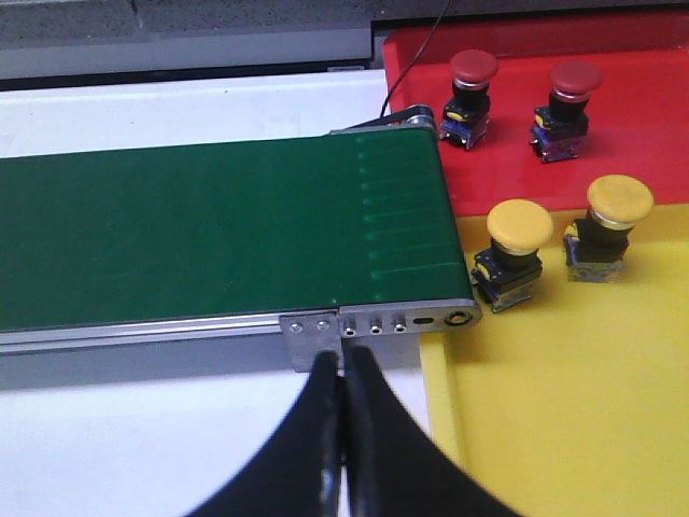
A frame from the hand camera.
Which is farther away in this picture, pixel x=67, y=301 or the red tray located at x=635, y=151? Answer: the red tray located at x=635, y=151
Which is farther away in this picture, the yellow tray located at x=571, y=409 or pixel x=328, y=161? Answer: pixel x=328, y=161
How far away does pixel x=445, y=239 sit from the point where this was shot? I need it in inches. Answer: 12.6 in
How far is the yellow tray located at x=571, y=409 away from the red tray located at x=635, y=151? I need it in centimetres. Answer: 24.8 cm
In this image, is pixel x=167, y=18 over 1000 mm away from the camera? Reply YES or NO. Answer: NO
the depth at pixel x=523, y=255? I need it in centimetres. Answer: 31.8 cm
